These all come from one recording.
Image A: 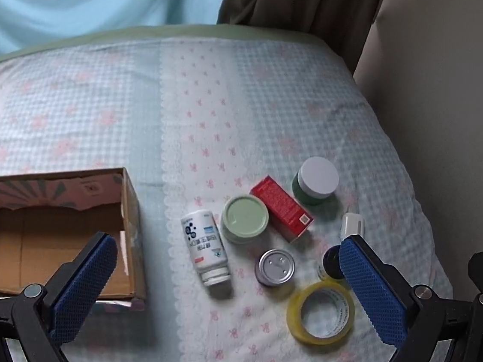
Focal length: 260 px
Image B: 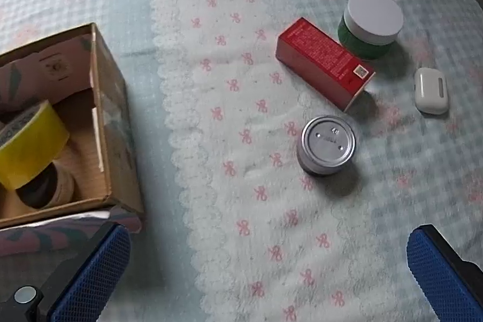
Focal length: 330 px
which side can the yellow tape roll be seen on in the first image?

right

